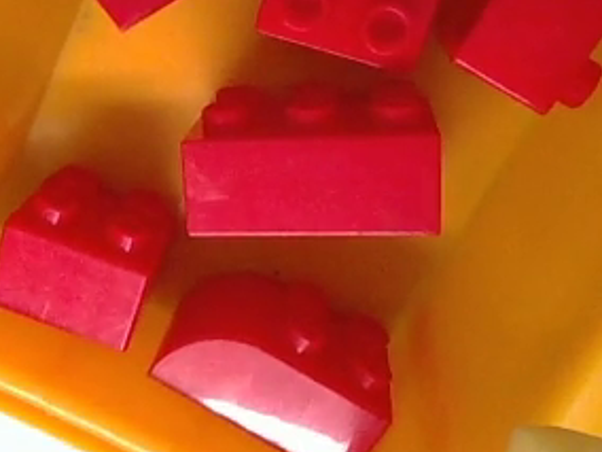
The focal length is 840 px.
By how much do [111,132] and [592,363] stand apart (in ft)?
0.373

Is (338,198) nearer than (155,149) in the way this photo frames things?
Yes

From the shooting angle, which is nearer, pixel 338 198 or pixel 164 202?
pixel 338 198

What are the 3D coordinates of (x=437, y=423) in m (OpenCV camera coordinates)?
(0.026, 0.037, 0.166)

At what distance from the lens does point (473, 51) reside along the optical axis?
0.146 metres

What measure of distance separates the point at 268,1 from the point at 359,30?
17mm

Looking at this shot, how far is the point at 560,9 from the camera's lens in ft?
0.466

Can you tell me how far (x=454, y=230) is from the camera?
0.191m

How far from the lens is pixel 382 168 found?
152mm

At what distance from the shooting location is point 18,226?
0.532 ft

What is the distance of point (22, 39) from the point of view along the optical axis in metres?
0.152

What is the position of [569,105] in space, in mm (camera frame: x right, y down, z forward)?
(46, -21, 149)

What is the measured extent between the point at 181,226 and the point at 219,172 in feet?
0.146

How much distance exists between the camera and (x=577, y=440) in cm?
9.0

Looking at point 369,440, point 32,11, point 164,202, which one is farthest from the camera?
point 164,202

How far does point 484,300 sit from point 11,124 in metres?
0.103

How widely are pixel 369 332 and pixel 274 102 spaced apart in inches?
2.23

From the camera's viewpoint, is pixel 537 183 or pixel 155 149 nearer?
pixel 537 183

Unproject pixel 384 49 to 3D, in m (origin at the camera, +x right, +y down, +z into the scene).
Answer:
(0.015, -0.031, 0.149)

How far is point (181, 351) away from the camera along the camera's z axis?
0.553 ft

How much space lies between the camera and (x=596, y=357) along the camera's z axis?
0.122m

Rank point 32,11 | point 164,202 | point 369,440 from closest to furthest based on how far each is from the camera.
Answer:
point 32,11, point 369,440, point 164,202

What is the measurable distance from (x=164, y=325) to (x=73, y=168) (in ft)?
0.133
